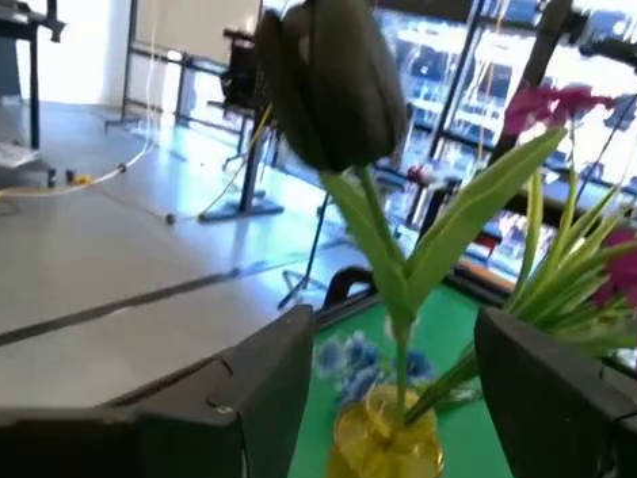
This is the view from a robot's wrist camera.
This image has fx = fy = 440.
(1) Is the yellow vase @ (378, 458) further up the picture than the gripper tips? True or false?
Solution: False.
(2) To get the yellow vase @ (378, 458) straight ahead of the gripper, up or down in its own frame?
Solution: Down.
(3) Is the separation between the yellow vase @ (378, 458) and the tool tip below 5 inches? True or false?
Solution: False.
